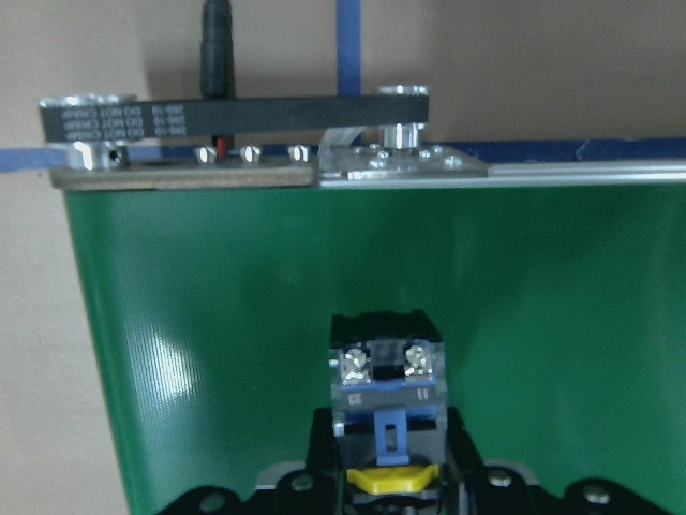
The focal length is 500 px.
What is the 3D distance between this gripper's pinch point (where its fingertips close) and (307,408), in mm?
32

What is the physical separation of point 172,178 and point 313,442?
0.085 meters

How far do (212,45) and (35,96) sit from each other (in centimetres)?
7.6

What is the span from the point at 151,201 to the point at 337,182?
57 mm

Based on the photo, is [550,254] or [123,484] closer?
[550,254]

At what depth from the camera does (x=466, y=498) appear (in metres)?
0.115

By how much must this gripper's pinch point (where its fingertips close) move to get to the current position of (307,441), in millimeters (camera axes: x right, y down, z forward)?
(-27, 9, 21)

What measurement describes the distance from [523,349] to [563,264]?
3.3 centimetres

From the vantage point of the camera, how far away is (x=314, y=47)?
20.2cm

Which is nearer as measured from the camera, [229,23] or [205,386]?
[205,386]

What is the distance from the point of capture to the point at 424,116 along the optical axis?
6.83 inches

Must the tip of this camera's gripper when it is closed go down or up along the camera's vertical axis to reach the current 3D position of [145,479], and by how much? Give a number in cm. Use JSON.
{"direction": "down", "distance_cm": 2.4}

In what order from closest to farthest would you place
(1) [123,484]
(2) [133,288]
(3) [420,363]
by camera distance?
(3) [420,363]
(2) [133,288]
(1) [123,484]

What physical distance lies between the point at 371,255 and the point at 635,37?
0.505 feet

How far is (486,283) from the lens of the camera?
0.167 m

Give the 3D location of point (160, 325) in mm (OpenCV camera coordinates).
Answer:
(-62, 22, 166)

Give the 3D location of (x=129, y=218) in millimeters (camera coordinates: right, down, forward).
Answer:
(-67, -13, 154)

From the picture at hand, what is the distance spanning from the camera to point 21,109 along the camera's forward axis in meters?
0.203

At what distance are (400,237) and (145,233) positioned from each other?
8.1cm

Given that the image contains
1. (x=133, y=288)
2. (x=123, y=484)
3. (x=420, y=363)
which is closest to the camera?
(x=420, y=363)

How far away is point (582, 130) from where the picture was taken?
0.220 meters

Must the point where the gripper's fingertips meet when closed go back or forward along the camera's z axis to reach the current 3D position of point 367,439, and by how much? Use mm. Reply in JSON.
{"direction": "back", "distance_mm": 28}

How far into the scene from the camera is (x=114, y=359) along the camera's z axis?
6.62 inches

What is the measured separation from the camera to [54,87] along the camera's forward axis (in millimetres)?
201

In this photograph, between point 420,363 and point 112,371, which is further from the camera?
point 112,371

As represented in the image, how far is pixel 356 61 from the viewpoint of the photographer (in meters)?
0.205

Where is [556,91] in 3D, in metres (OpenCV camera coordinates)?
(0.091, -0.072, 0.214)
